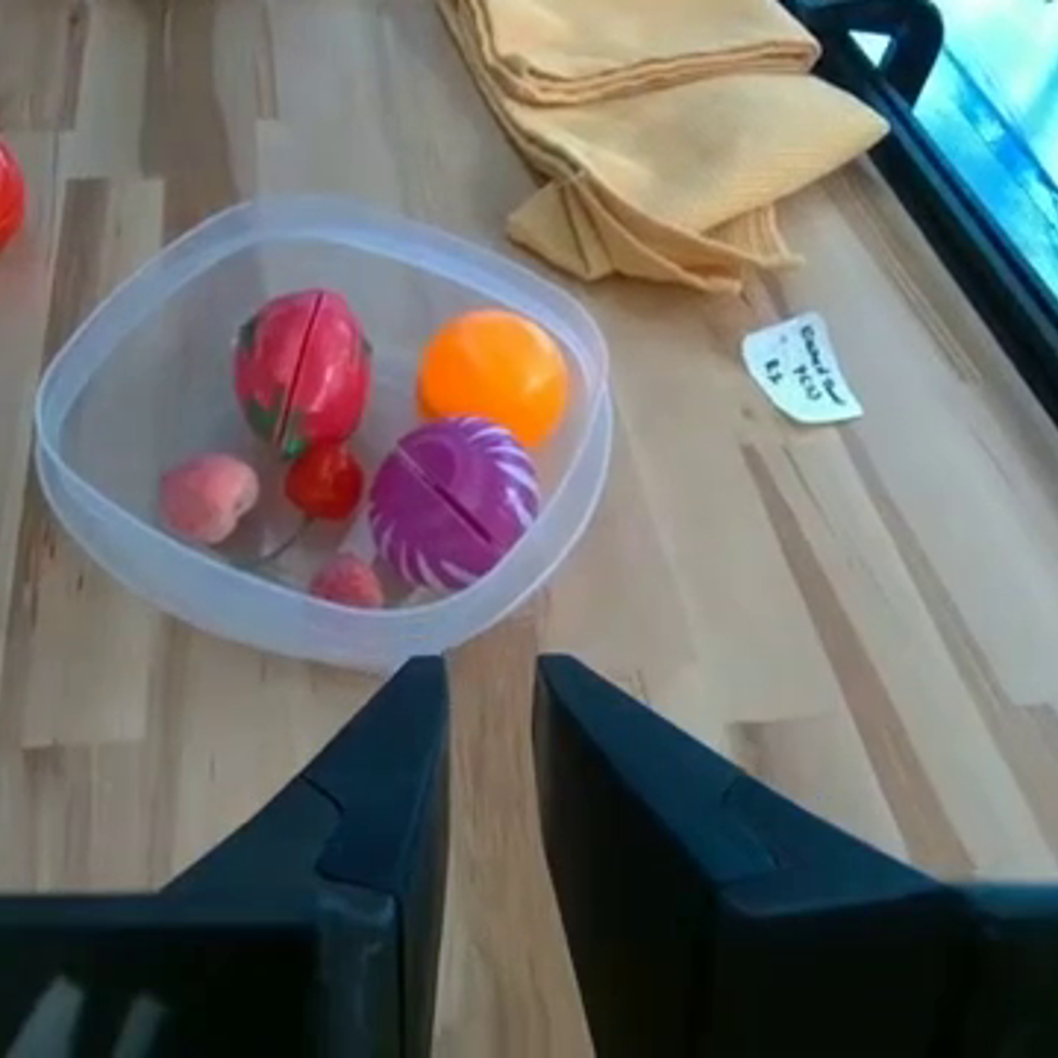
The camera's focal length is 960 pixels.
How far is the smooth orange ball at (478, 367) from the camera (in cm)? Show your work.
True span ≈ 5.2 cm
Opposite edges: (423, 353), (565, 391)
Apparent span = √((565 - 423)² + (391 - 353)²) = 147 px
Distance from the camera = focal length · true span / apparent span = 960 · 5.2 / 147 = 34.0 cm
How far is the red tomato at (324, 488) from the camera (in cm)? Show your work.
True span ≈ 2.5 cm
Opposite edges: (324, 445), (324, 518)
Apparent span = 518 - 445 = 73 px
Distance from the camera = focal length · true span / apparent span = 960 · 2.5 / 73 = 32.9 cm
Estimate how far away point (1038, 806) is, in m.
0.296
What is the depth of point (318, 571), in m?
0.319
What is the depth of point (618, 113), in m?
0.493
